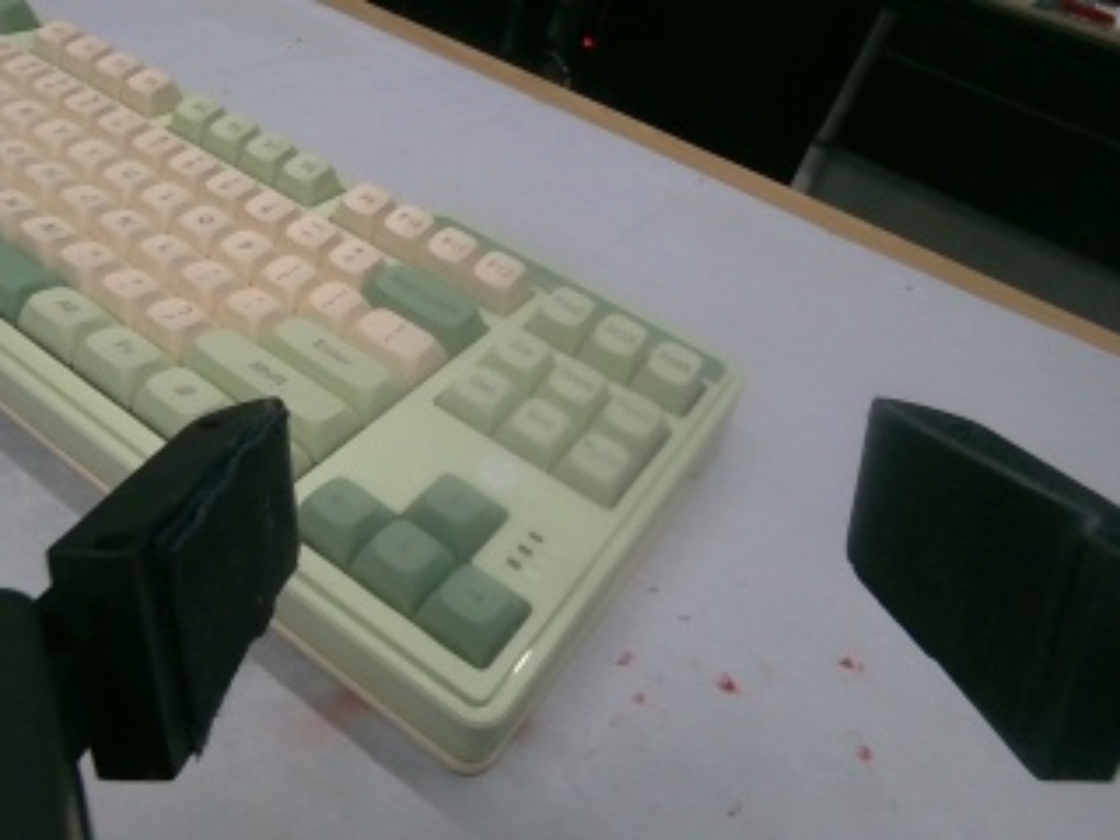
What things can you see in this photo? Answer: I can see a green and cream keyboard, two black gripper jaws, a pale tabletop with a tan edge, and a dark background with a small red light.
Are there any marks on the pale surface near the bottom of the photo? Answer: Yes, there are several small red spots and smudges scattered on it.
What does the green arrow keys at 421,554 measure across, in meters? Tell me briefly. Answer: It's about 0.016m across.
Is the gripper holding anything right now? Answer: No, its two black jaws are open with nothing held between them.
